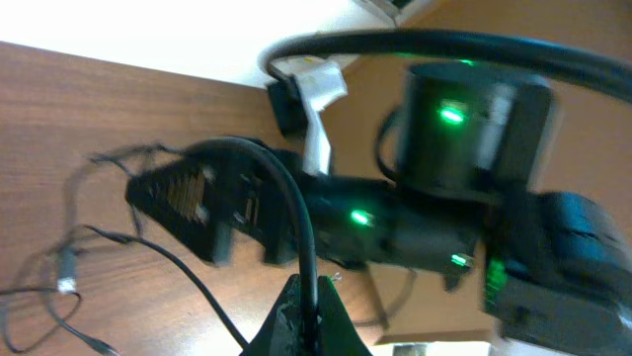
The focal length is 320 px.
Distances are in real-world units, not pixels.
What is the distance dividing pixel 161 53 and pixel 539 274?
29.26 inches

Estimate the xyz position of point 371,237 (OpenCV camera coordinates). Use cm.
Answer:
(3.2, 3.5, 18.9)

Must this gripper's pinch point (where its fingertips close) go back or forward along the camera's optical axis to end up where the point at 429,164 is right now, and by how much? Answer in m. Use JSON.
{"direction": "forward", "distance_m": 0.068}

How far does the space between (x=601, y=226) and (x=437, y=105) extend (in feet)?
0.34

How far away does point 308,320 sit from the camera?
2.77 inches

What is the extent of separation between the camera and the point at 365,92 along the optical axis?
38.47 inches

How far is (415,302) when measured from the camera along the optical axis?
92.2cm

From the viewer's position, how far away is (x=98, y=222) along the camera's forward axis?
517 millimetres

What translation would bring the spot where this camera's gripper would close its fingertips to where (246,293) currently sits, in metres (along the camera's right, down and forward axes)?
(-0.146, 0.205, 0.572)

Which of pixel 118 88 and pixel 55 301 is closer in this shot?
pixel 55 301

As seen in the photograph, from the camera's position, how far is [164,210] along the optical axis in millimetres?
179

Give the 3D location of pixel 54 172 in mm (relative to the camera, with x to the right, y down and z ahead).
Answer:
(-411, -10, 498)

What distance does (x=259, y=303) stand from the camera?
0.68 m

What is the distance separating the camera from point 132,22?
0.57 meters

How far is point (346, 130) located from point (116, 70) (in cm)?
63.3

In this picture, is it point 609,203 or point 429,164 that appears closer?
point 429,164

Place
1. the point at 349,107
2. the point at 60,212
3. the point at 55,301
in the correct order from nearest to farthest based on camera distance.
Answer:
the point at 55,301 < the point at 60,212 < the point at 349,107

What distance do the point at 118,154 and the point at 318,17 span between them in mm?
514

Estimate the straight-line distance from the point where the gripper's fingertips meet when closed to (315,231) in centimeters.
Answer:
9.9

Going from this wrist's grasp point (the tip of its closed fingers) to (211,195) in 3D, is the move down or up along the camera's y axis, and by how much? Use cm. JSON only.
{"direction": "up", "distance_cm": 2.5}

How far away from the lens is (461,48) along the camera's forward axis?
10.9cm

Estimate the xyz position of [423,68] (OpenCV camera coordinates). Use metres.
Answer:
(0.052, -0.053, 0.156)

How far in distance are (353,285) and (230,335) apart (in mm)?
421

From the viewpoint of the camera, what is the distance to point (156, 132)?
0.65 m

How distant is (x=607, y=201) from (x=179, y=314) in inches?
33.76

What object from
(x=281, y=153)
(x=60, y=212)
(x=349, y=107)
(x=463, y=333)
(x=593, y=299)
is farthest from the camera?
(x=349, y=107)

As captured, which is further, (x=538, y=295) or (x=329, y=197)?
(x=329, y=197)
